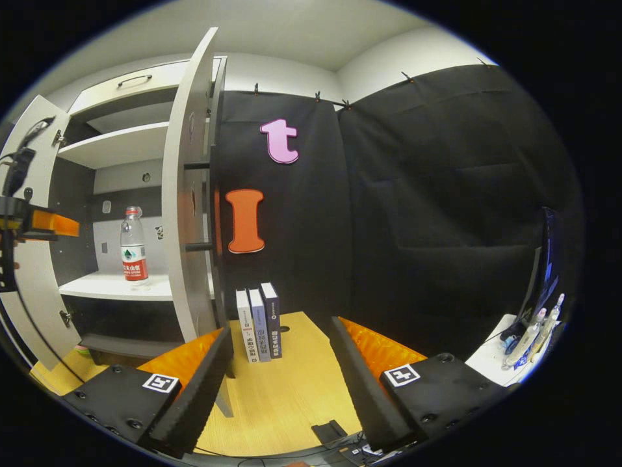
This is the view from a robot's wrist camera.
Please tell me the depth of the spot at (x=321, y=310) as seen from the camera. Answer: 1081mm.
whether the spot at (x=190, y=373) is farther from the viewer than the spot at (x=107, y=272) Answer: No.
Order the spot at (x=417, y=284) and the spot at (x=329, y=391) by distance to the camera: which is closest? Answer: The spot at (x=329, y=391).
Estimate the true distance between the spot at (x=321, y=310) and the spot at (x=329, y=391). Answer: 643mm.
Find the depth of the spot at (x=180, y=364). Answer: 73mm.
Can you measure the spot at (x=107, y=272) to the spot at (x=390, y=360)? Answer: 872mm.
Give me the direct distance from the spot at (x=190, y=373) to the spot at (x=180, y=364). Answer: 12mm.
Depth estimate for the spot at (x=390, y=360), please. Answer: 84mm.
